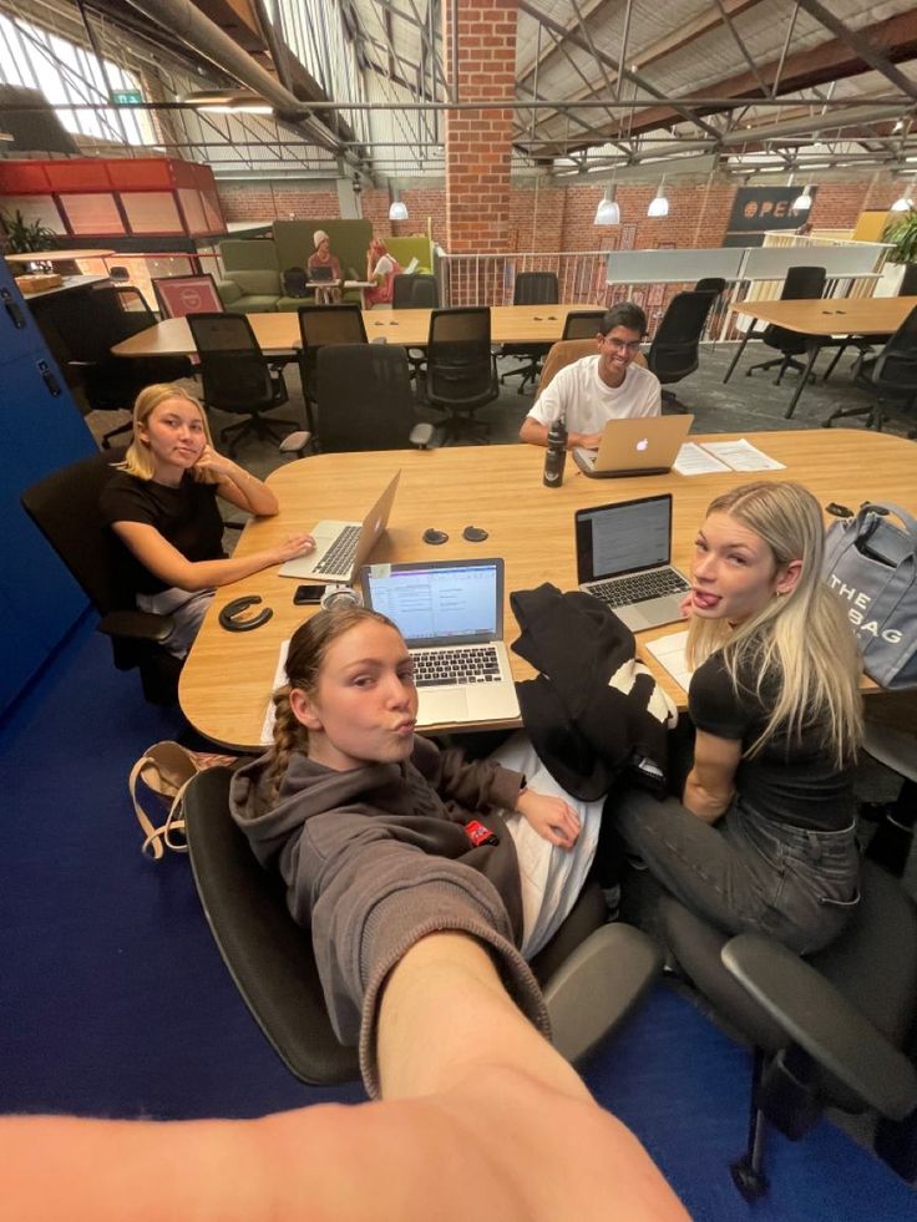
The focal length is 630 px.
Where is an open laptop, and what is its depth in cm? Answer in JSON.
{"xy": [450, 635], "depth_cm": 140.0}
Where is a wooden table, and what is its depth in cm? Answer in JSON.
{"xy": [374, 324], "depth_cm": 410.3}
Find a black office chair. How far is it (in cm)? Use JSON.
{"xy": [289, 969], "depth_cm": 81.1}
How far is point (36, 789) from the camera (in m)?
1.832
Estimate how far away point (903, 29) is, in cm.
325.8
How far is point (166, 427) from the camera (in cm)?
161.9
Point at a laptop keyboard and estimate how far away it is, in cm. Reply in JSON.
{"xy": [639, 587], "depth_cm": 153.8}
